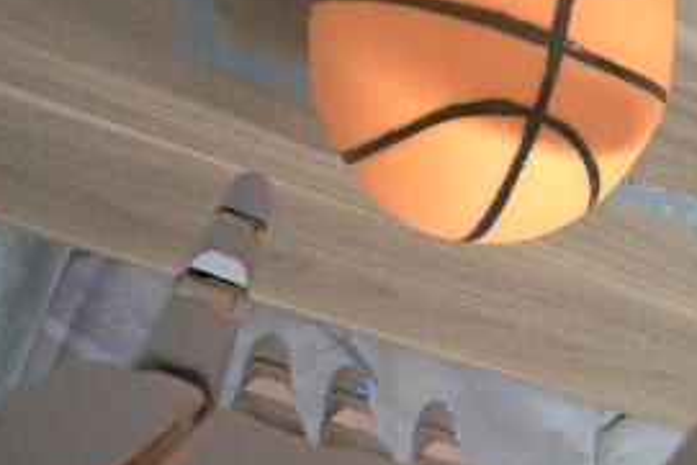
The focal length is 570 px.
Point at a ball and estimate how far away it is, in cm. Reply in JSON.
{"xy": [492, 32], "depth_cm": 14.0}
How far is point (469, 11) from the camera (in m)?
0.140
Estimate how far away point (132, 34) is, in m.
0.287
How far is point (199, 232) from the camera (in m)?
0.429
